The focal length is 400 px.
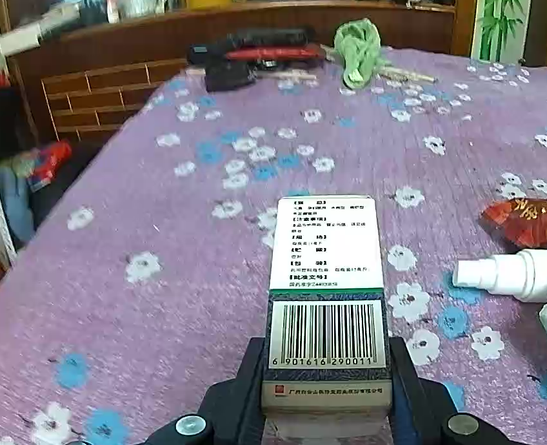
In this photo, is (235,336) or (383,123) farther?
(383,123)

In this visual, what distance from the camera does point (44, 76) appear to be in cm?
94.3

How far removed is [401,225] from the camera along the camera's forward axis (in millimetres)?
252

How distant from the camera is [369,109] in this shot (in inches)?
16.59

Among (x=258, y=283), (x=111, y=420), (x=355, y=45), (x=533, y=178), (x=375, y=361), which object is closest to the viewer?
(x=375, y=361)

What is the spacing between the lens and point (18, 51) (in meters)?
0.855

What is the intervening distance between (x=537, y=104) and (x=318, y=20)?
479 mm

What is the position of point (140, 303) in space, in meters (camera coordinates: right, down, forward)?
(-0.077, 0.045, 0.213)

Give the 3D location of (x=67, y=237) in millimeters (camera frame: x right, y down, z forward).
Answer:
(-155, 9, 268)

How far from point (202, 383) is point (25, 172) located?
93.9cm

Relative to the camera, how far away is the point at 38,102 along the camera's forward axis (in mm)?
1002

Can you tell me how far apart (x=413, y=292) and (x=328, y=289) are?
0.357ft

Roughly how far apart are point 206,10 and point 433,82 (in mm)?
508

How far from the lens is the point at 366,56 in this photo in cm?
52.1

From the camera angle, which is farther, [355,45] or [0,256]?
[0,256]

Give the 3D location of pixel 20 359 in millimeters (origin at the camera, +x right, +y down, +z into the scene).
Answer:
(-146, 73, 181)

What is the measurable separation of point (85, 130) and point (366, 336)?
1113 millimetres

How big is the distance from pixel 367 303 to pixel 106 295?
171 millimetres

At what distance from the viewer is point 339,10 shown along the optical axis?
2.390 feet

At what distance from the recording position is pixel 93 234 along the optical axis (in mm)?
269

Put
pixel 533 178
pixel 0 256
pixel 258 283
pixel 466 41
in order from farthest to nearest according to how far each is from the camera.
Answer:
pixel 466 41 > pixel 0 256 > pixel 533 178 > pixel 258 283

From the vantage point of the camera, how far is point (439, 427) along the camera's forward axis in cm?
7.0

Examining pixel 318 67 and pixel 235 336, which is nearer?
pixel 235 336
